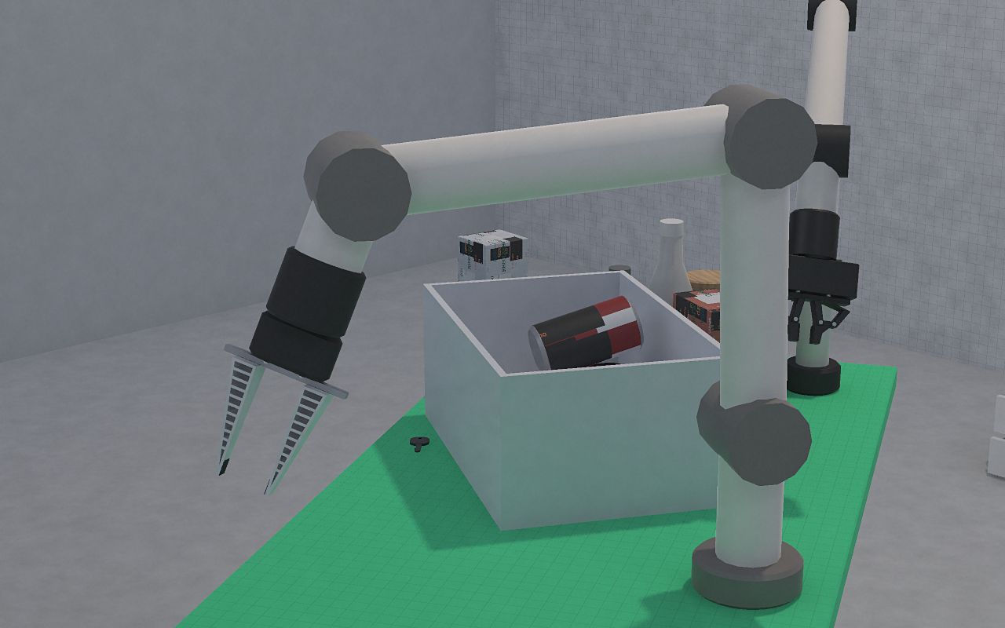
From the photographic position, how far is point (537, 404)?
1.755 m

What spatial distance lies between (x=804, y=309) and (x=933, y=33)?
2.387 metres

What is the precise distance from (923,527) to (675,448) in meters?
1.783

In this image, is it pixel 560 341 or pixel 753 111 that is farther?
pixel 560 341

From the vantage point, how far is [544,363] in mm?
1945

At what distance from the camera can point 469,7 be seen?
5.420 meters

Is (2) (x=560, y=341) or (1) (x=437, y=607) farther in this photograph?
(2) (x=560, y=341)

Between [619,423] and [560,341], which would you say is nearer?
[619,423]

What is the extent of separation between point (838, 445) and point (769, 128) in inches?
25.83

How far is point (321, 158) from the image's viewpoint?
57.33 inches

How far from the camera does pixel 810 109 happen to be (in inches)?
74.99

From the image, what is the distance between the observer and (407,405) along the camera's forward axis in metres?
4.166

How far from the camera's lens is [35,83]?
4.416m

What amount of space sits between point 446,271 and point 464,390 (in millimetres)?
3530

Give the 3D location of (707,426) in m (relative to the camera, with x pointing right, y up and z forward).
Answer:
(0.194, -0.107, 1.609)

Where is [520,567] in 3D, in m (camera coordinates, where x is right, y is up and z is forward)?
(0.018, -0.253, 1.694)

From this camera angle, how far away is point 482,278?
7.153 feet
